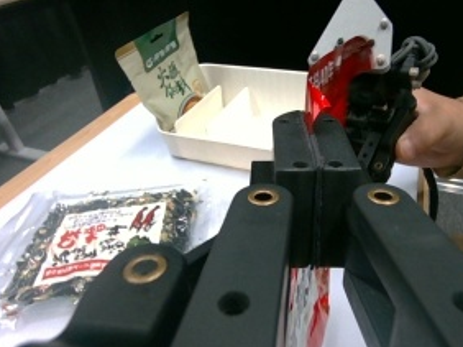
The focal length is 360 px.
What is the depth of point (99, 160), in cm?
53.5
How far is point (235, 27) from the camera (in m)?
1.045
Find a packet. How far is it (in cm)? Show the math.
Location: (158, 61)
Edges: (150, 32), (191, 105)
Span in pixels = √((191 - 150)² + (105 - 32)²) = 84 px
True span ≈ 11.6 cm
Distance = focal length × true span / span in pixels = 360 × 11.6 / 84 = 49.7 cm
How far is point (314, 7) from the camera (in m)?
0.915
